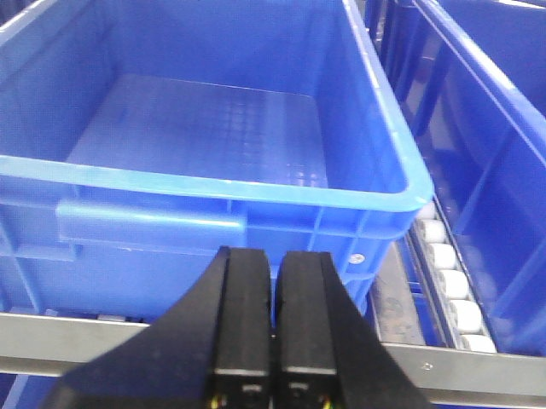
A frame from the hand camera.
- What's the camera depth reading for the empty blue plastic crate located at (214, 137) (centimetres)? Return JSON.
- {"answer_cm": 53.8}
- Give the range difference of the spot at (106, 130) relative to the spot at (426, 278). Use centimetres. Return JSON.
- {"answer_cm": 8.3}
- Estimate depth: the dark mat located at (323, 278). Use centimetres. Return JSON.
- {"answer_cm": null}
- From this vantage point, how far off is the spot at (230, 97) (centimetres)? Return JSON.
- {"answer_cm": 61.1}
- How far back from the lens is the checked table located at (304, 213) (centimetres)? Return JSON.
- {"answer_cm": null}
